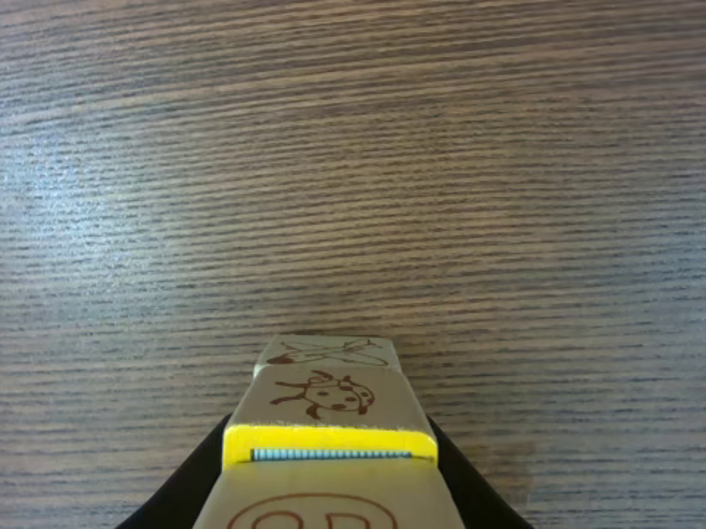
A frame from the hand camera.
> Is it the case that pixel 650,343 lies farther from the camera than pixel 381,371? Return a boolean.
true
> What's farther from the viewpoint: pixel 328,457 or pixel 491,80?
pixel 491,80
> Give me the range from the camera to pixel 62,506. Measure in cm.
13.0 centimeters
> If I'm looking through this camera, how far away is pixel 556,428, in cm?
12.9 centimeters
> Please tell me the depth of pixel 149,443 as seen from the camera. Measure in cm.
12.9 centimeters
> Distance from pixel 556,428 to pixel 149,443, in cm?
11.0 centimeters
